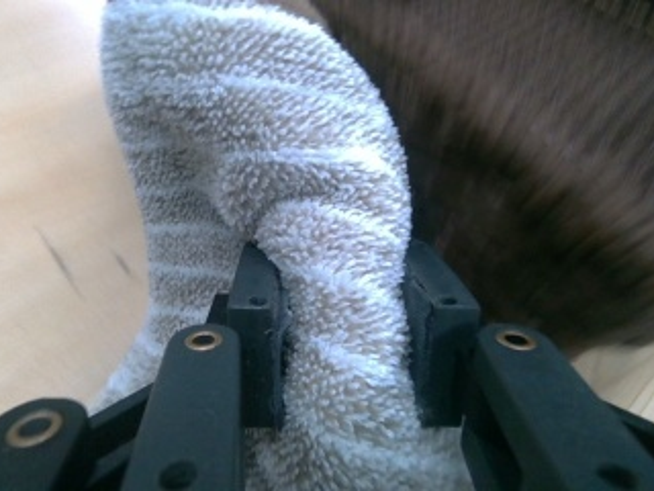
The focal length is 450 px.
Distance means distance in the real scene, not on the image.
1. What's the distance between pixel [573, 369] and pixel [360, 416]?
The distance of pixel [573, 369] from pixel [360, 416] is about 3.5cm.
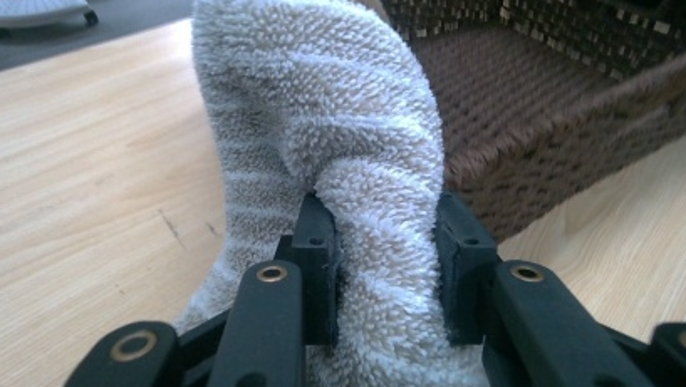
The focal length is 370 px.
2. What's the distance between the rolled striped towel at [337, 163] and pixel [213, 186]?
The distance of the rolled striped towel at [337, 163] from pixel [213, 186] is about 19.9cm.
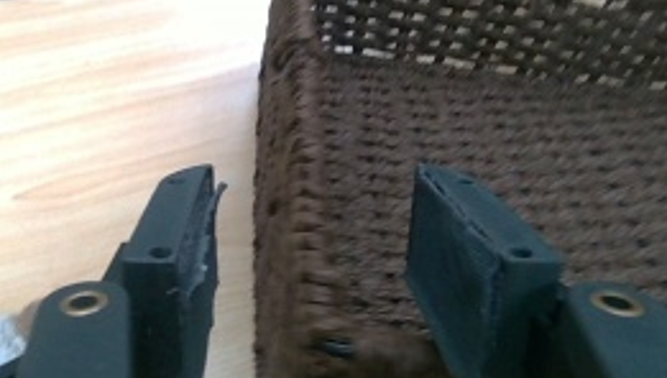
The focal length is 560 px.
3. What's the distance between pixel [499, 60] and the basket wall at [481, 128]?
The distance of pixel [499, 60] from the basket wall at [481, 128] is about 5.9cm.
